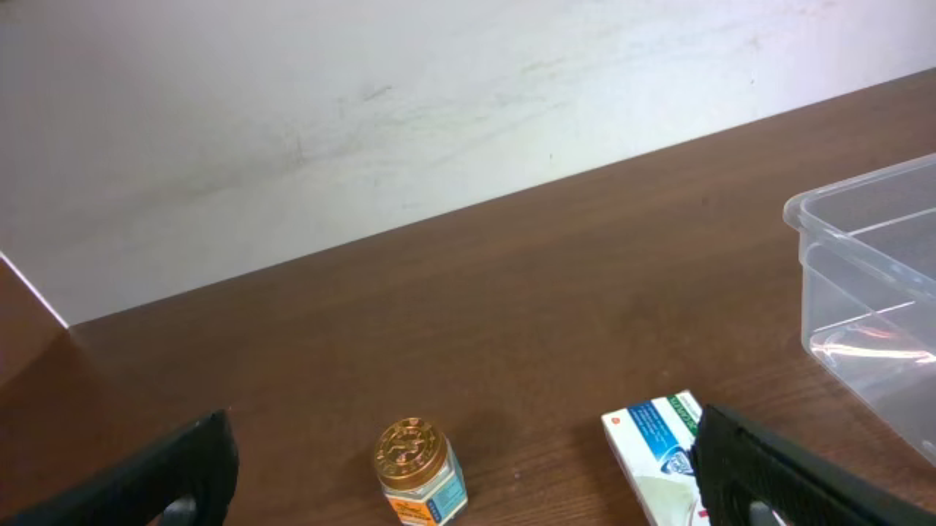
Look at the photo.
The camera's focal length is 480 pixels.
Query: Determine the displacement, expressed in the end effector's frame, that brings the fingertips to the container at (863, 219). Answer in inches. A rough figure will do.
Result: Shift 9 in right, 1 in down and 7 in forward.
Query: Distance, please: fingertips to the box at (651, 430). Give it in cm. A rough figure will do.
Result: Approximately 19 cm.
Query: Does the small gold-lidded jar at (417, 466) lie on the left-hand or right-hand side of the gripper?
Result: Going by the photo, left.
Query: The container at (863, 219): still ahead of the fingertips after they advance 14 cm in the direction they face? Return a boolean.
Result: true
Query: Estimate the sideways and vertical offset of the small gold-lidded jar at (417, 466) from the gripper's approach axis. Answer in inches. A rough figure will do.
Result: Go 1 in left and 5 in down.
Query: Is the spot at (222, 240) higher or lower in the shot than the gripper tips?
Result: In the shot, the spot at (222, 240) appears higher than the gripper tips.
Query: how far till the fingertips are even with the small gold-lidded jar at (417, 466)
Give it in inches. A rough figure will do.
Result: That'd be 4 in.
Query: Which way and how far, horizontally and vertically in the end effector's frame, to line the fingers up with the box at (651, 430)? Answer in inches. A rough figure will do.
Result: The alignment correction needed for the box at (651, 430) in the end effector's frame is 4 in right and 4 in down.
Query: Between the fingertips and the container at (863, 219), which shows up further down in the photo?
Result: The fingertips are further down in the photo.
